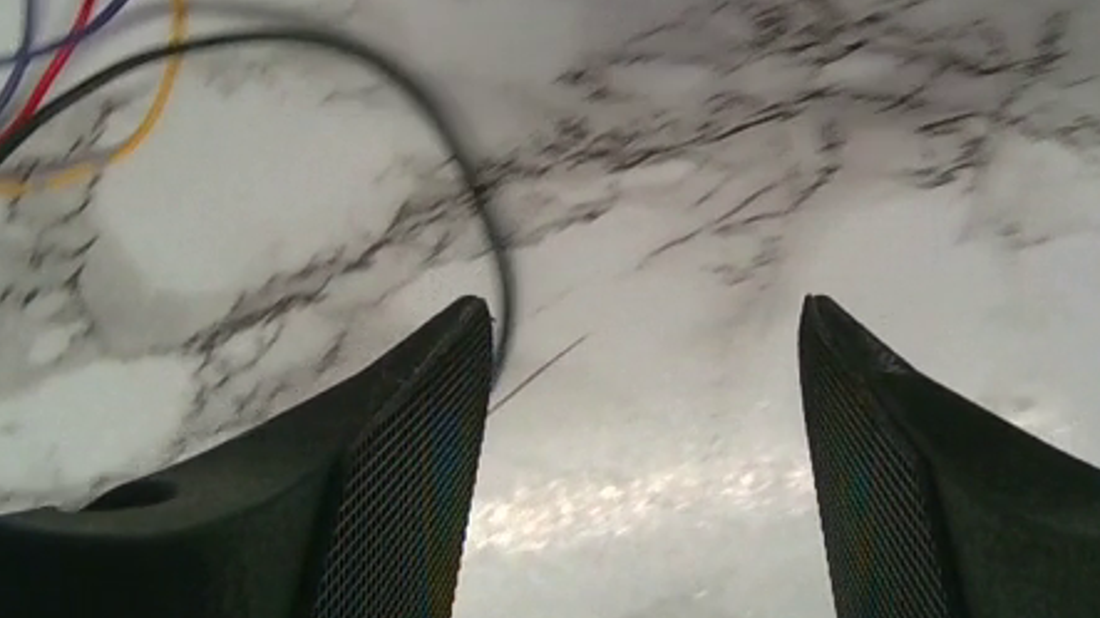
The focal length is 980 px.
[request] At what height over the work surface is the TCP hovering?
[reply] I'd estimate 4.0cm.
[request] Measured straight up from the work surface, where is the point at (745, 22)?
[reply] Its height is 0.0cm.
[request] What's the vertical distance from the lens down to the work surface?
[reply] The camera is at 17.8cm.
